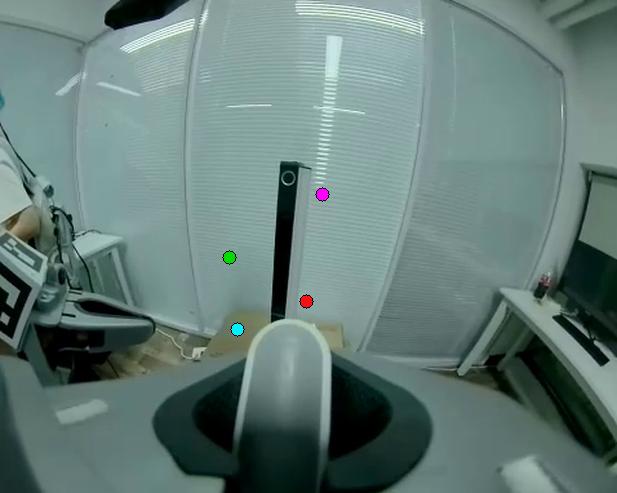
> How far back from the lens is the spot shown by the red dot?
Approximately 1.100 m.
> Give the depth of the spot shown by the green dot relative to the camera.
Approximately 1.034 m.
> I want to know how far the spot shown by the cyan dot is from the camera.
Approximately 0.960 m.
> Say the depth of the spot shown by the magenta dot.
Approximately 0.903 m.
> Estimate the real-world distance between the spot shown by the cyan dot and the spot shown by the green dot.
Approximately 0.404 m.
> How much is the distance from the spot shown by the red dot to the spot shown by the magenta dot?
Approximately 0.603 m.
